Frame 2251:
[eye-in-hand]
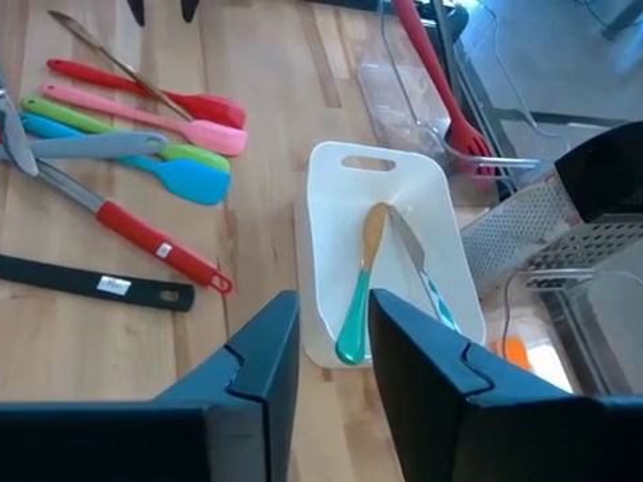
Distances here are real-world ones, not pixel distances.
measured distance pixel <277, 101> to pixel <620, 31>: 338.8 centimetres
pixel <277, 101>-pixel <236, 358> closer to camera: Pixel <236, 358>
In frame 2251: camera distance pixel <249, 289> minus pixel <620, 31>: -254.7 centimetres
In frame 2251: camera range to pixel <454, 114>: 52.2 centimetres
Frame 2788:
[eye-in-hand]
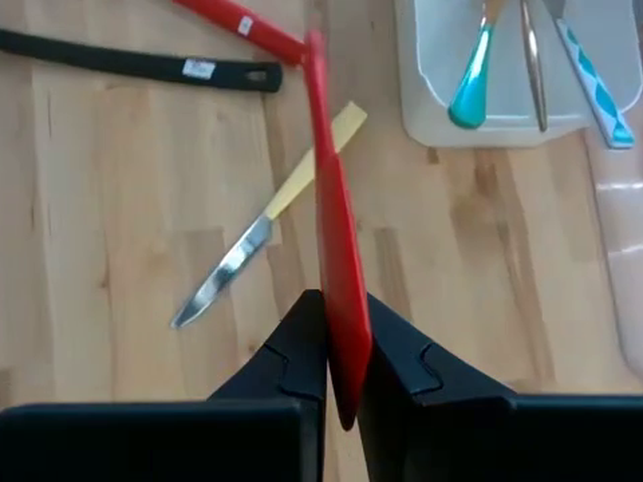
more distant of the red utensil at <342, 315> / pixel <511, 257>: Pixel <511, 257>
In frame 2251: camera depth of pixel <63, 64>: 43.0 centimetres
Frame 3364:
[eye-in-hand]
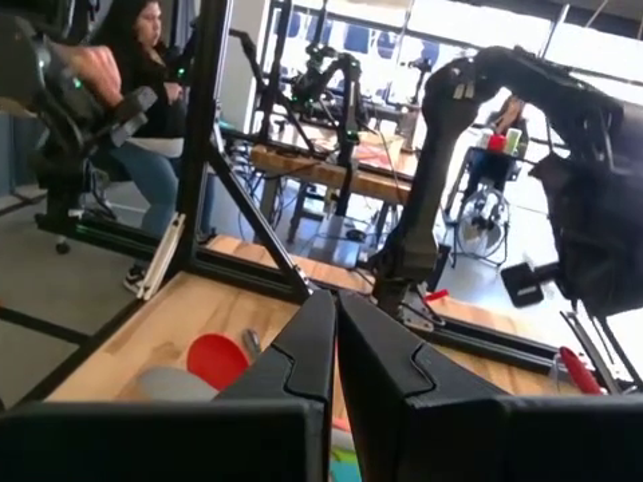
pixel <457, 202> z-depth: 363.4 centimetres
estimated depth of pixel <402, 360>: 7.0 centimetres
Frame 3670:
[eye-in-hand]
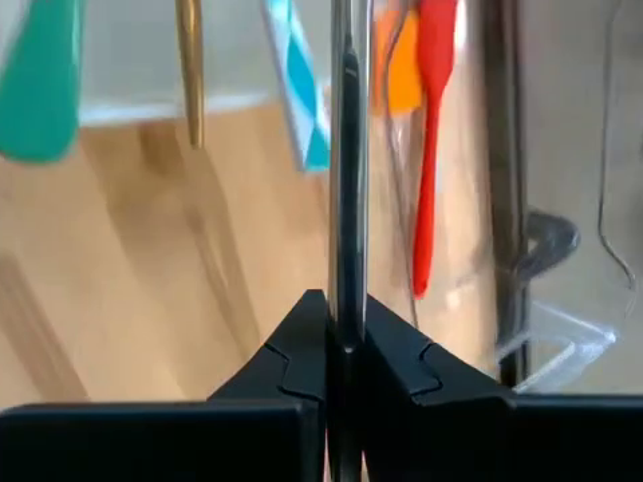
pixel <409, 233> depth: 32.0 centimetres
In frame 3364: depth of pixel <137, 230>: 78.8 centimetres
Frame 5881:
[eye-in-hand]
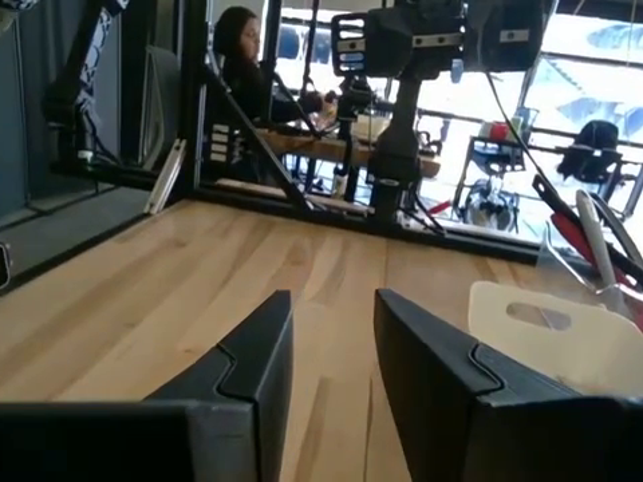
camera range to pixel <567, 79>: 429.9 centimetres
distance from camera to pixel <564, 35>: 424.2 centimetres
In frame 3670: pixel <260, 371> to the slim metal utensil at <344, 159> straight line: 4.0 centimetres
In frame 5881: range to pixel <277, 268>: 56.9 centimetres
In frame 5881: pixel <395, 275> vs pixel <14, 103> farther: Pixel <14, 103>
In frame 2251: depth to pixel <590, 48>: 271.0 centimetres
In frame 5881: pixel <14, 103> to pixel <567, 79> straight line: 461.4 centimetres
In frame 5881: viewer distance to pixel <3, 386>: 30.1 centimetres
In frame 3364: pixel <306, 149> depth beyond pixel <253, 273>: 103.8 centimetres
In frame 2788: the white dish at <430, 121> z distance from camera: 30.1 centimetres
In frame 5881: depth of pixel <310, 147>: 170.6 centimetres
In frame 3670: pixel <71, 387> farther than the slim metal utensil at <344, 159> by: 13.7 centimetres
